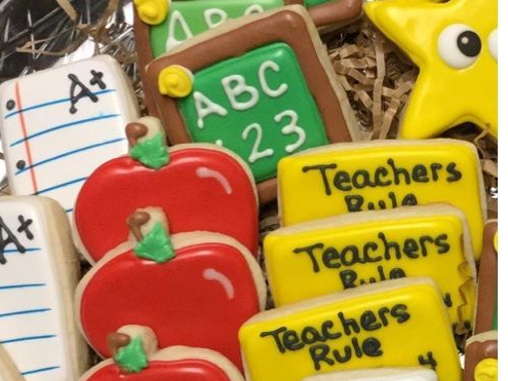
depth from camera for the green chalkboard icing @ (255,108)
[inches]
The depth is 24.7 in.
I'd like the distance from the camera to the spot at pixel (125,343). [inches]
Roughly 24.3 in from the viewpoint.
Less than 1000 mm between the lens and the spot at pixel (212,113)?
Yes.
